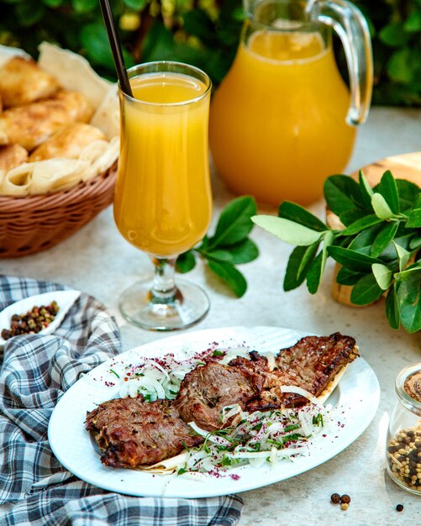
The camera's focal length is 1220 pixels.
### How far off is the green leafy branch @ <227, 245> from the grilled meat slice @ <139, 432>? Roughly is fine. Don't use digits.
Twelve inches.

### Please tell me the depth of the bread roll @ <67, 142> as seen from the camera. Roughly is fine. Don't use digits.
Forty-four inches.

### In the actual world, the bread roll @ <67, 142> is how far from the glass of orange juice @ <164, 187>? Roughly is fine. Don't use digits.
Six inches.

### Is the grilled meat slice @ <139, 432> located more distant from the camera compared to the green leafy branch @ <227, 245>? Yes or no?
No.

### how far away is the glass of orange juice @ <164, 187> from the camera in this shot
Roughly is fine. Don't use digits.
Thirty-nine inches.

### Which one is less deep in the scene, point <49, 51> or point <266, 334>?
Point <266, 334>.

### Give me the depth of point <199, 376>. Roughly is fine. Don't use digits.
Thirty-six inches.

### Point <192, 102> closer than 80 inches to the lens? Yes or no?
Yes.

